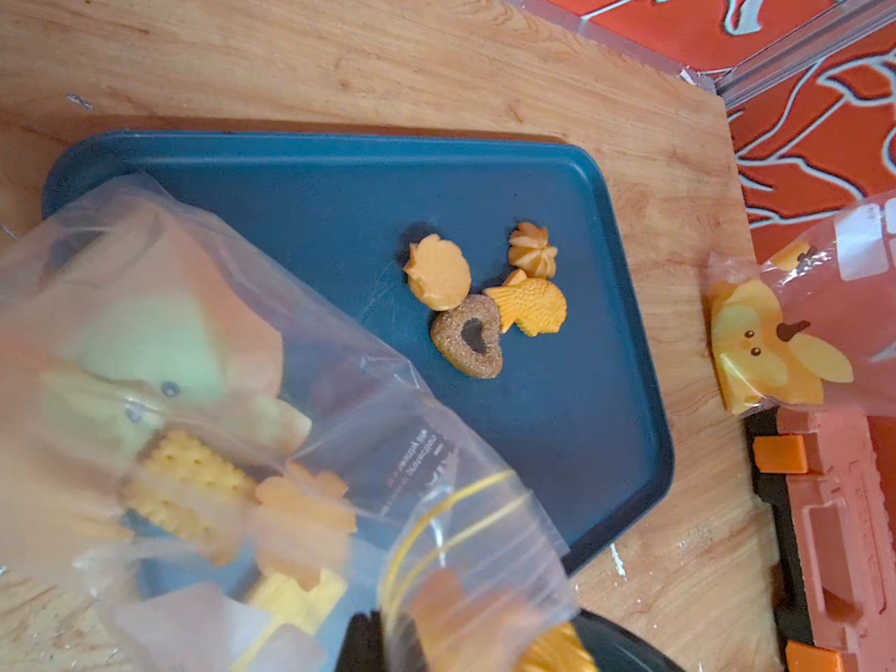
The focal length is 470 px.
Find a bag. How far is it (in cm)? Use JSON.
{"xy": [888, 317], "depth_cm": 37.7}
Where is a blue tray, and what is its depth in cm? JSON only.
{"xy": [331, 200], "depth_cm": 25.0}
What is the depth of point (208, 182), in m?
0.22
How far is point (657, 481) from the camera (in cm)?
37.8
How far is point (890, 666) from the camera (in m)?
0.46
